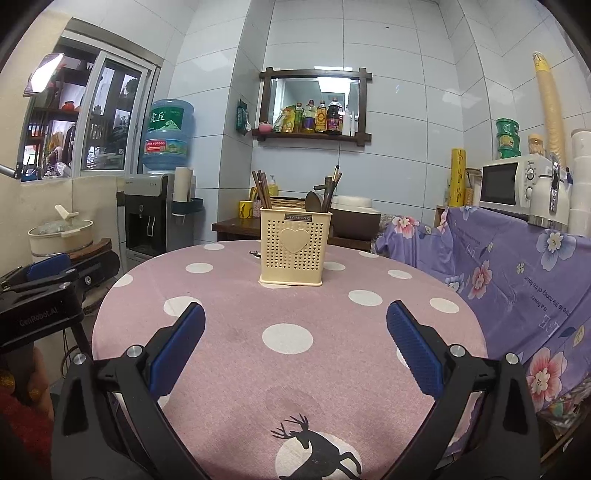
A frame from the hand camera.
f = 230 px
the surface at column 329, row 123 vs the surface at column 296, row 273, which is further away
the surface at column 329, row 123

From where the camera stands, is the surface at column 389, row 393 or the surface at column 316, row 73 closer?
the surface at column 389, row 393

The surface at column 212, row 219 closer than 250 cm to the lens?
yep

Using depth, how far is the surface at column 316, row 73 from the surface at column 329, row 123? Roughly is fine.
roughly 42 cm

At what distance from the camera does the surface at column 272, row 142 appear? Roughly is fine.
roughly 144 cm

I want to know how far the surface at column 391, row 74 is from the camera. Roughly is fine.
roughly 116 cm

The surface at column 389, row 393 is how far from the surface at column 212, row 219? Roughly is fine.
roughly 118 cm

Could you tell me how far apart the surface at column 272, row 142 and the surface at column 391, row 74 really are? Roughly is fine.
roughly 99 cm

